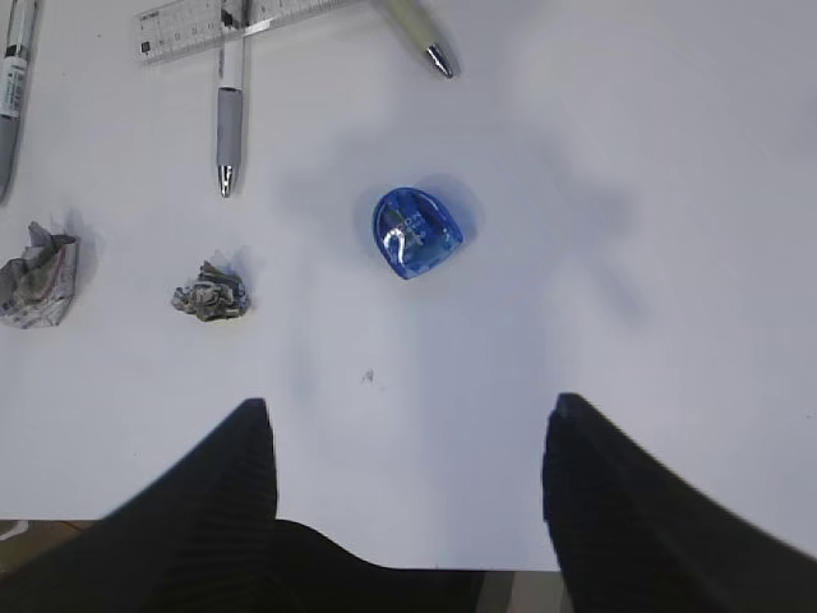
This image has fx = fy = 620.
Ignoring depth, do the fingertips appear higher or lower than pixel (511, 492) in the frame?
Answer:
higher
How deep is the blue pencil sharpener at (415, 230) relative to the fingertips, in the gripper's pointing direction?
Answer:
0.176 metres
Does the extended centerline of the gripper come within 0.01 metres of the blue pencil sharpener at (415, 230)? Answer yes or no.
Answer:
no
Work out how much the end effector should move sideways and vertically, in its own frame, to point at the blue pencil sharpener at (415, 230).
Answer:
right 0.008 metres and down 0.025 metres
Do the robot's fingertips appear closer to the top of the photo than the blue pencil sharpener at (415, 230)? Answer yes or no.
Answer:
no
